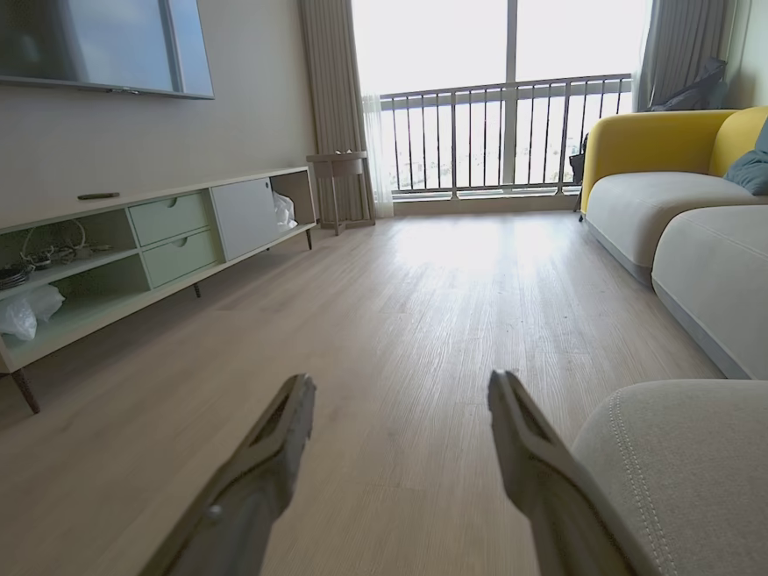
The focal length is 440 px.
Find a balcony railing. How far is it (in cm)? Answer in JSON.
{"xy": [454, 154], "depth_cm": 331.9}
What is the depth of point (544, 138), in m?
3.16
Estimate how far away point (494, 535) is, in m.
0.70
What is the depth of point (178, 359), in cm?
140.8
